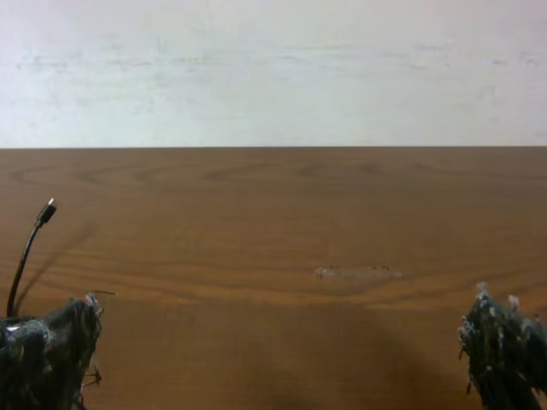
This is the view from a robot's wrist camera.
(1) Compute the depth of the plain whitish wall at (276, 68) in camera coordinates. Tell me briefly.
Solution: The camera is 55.7 centimeters from the plain whitish wall at (276, 68).
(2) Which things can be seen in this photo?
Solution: A brown wooden surface, a whitish background, a black cable with a connector, and two dark gripper fingers are in view.
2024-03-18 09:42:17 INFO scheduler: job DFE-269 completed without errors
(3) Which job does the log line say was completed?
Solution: The log line says job DFE-269 was completed.
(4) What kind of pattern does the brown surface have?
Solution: It has a wood-grain pattern.
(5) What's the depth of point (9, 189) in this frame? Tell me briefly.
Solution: It's about 52.7 centimeters away.
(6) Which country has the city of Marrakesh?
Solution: Morocco
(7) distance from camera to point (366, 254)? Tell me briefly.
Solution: Depth: 37.7 centimeters.
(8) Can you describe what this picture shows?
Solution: A brown wood-grain surface meets a pale, scuffed wall or surface behind it, with a thin black cable on the left and dark, frayed-looking gripper fingers at the bottom corners.
